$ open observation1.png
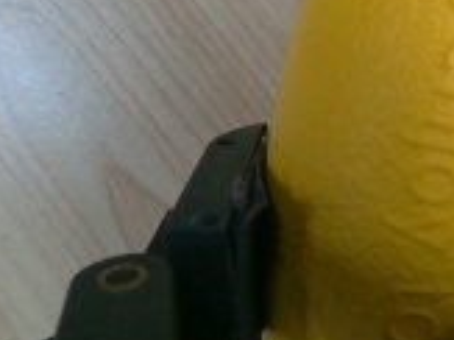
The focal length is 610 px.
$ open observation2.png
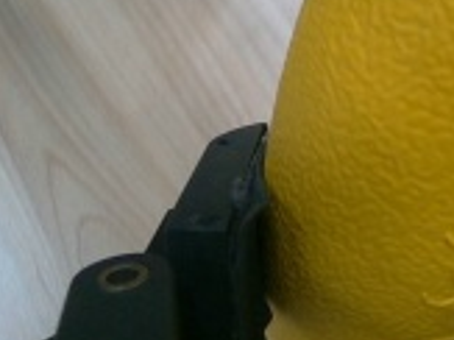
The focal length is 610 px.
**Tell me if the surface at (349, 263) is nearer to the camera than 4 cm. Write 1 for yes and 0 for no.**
0

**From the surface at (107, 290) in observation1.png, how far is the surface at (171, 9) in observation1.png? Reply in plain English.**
From the surface at (107, 290) in observation1.png to the surface at (171, 9) in observation1.png it is 7.8 cm.

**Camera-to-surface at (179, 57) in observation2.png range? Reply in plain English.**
The depth of the surface at (179, 57) in observation2.png is 25.8 cm.

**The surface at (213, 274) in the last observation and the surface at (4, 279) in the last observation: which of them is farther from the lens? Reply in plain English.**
Ranking the surface at (213, 274) in the last observation and the surface at (4, 279) in the last observation by depth, the farther comes out as the surface at (4, 279) in the last observation.

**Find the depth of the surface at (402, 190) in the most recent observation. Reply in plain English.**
From the look of it, the surface at (402, 190) in the most recent observation is 6.8 cm from the camera.

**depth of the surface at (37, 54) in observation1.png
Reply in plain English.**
The depth of the surface at (37, 54) in observation1.png is 14.1 cm.

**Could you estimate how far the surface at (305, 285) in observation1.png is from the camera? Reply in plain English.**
Looking through the camera, the surface at (305, 285) in observation1.png is about 7.4 cm away.

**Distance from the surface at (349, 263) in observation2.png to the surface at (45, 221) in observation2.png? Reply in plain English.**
As the crow flies, the surface at (45, 221) in observation2.png to the surface at (349, 263) in observation2.png is 20.0 cm.

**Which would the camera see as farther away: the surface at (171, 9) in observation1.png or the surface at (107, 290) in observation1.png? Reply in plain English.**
From the camera's viewpoint, the farther of the surface at (171, 9) in observation1.png and the surface at (107, 290) in observation1.png is the surface at (171, 9) in observation1.png.

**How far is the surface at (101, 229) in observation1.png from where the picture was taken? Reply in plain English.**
In camera coordinates, the surface at (101, 229) in observation1.png has a depth of 14.5 cm.

